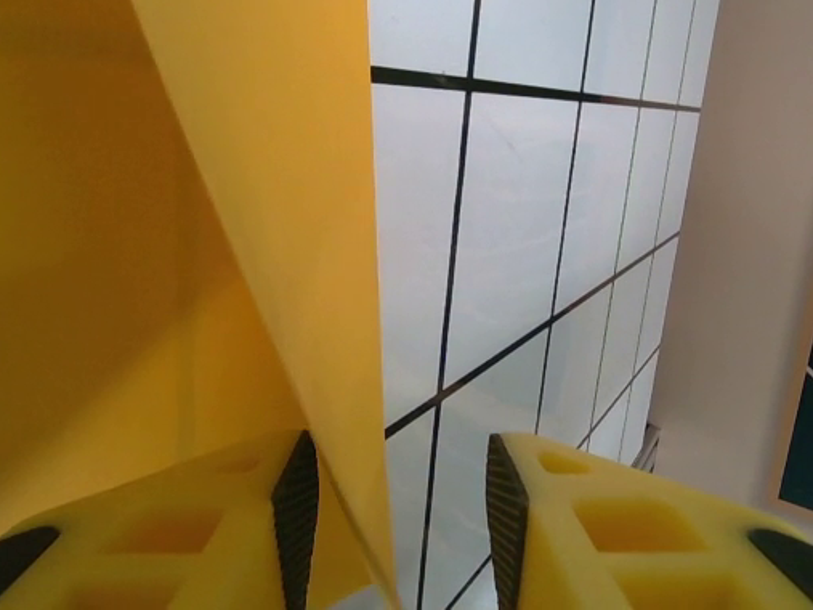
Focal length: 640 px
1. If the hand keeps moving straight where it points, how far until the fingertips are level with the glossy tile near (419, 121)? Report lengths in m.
Something like 0.095 m.
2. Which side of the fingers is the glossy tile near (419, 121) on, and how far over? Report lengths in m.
Approximately 0.005 m to the right.
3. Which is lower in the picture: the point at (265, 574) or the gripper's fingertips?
In the picture, the point at (265, 574) appears lower than the gripper's fingertips.
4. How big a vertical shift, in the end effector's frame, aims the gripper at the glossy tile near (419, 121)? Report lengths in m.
Around 0.023 m up, I think.
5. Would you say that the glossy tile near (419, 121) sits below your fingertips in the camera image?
No.
